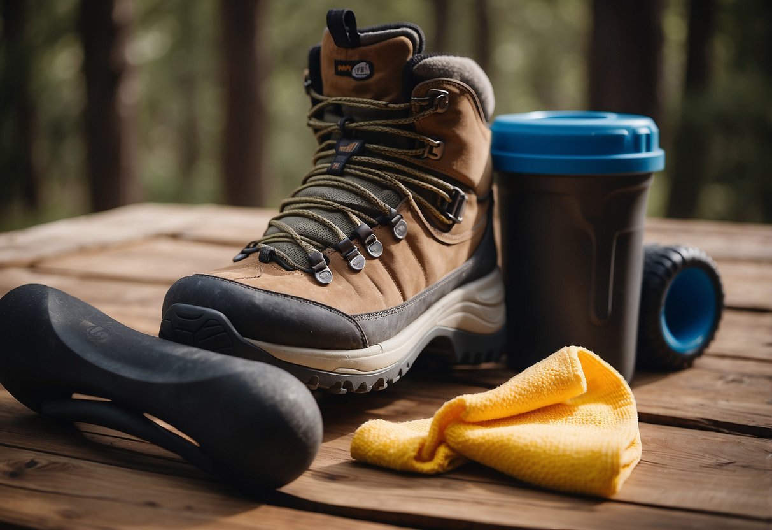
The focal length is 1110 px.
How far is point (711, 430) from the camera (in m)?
0.61
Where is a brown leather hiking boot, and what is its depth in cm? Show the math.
Pixel: (366, 225)
Edge pixels: (299, 377), (447, 55)
Apparent size = sqrt((447 - 299)^2 + (377 - 55)^2) = 354 px
True size ≈ 20.4 cm
Distance from the camera = focal length * true size / apparent size = 1110 * 20.4 / 354 = 64.0 cm
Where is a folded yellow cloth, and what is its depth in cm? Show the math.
Pixel: (525, 429)
Edge pixels: (351, 446), (636, 418)
Apparent size = sqrt((636 - 351)^2 + (446 - 418)^2) = 286 px
True size ≈ 14.3 cm
Distance from the camera = focal length * true size / apparent size = 1110 * 14.3 / 286 = 55.5 cm
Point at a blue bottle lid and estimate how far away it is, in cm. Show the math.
Pixel: (576, 143)
Edge pixels: (492, 141), (658, 144)
Apparent size = sqrt((658 - 492)^2 + (144 - 141)^2) = 166 px
True size ≈ 9.7 cm
Distance from the camera = focal length * true size / apparent size = 1110 * 9.7 / 166 = 64.9 cm
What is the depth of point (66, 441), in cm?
57.5
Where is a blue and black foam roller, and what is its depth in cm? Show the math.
Pixel: (677, 307)
Edge pixels: (667, 369), (686, 246)
Apparent size = sqrt((686 - 667)^2 + (369 - 246)^2) = 124 px
True size ≈ 7.9 cm
Distance from the camera = focal length * true size / apparent size = 1110 * 7.9 / 124 = 70.7 cm
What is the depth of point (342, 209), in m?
0.63
